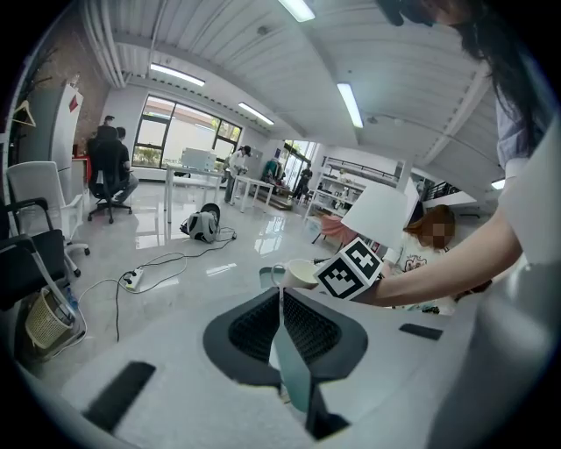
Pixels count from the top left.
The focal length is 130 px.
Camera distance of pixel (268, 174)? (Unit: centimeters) About 539.1 centimeters.
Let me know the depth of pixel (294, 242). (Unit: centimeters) Its depth is about 231.5 centimeters.
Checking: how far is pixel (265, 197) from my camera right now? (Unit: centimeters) About 471.6 centimeters.
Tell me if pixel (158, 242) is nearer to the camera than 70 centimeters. No.
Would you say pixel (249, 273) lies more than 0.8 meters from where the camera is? Yes.
